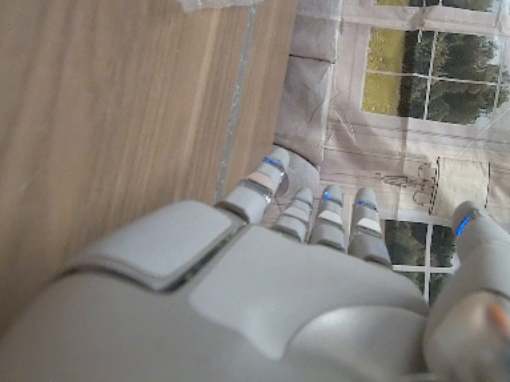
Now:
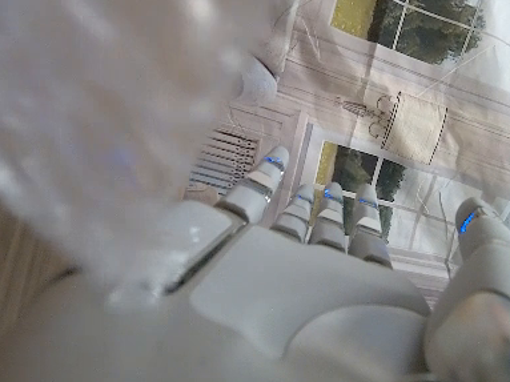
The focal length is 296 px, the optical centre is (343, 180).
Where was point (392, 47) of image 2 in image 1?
[423, 117]
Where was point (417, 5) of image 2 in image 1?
[440, 75]
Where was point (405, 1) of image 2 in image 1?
[428, 74]
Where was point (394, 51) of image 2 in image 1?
[426, 120]
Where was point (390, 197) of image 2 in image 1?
[447, 263]
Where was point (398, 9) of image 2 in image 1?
[423, 83]
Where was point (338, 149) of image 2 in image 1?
[386, 224]
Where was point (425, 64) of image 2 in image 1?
[459, 126]
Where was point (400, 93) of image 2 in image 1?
[439, 158]
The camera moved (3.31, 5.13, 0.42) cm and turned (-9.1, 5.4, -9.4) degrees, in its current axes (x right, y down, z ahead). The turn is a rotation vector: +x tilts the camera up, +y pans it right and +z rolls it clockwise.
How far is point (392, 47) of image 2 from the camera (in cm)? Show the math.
Same point in image 1: (423, 117)
Lens distortion: small, but non-square pixels can throw off triangulation
Depth by eye ~ 55.5 cm
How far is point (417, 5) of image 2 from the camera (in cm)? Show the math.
Same point in image 1: (440, 75)
Lens distortion: small, but non-square pixels can throw off triangulation
Depth by eye ~ 54.3 cm
